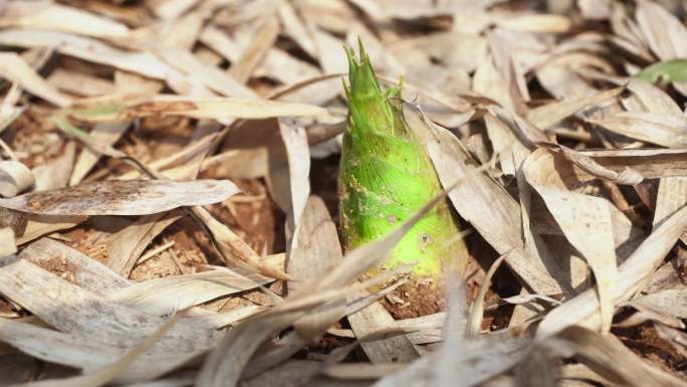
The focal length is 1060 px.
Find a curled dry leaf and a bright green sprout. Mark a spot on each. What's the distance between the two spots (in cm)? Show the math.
Curled dry leaf: at (192, 109), depth ≈ 63.3 cm
Bright green sprout: at (390, 178), depth ≈ 52.4 cm
Gap across the image ≈ 12.1 cm
Depth gap = 63.3 − 52.4 = 10.9 cm
Distance = √(gap across the image² + depth gap²) = √(12.1² + 10.9²) = 16.3 cm
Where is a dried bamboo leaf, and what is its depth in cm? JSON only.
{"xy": [288, 309], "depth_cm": 47.7}
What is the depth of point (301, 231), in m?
0.574
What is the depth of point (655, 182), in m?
0.576
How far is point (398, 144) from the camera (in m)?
0.523
